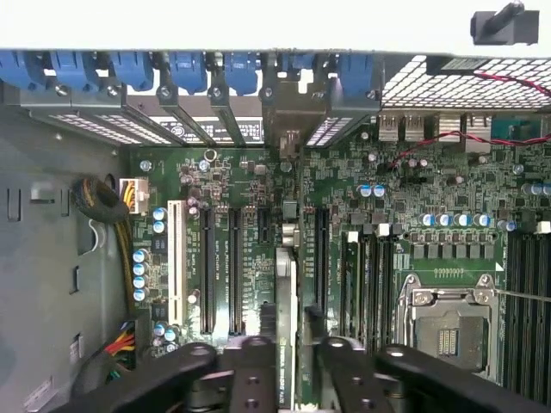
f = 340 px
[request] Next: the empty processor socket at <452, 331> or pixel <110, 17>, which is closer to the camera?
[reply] pixel <110, 17>
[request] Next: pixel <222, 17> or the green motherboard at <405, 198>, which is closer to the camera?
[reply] pixel <222, 17>
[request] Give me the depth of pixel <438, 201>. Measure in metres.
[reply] 0.246
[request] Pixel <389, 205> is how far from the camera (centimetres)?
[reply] 24.5
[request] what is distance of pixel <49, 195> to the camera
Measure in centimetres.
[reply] 16.3
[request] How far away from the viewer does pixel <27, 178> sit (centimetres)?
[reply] 14.7
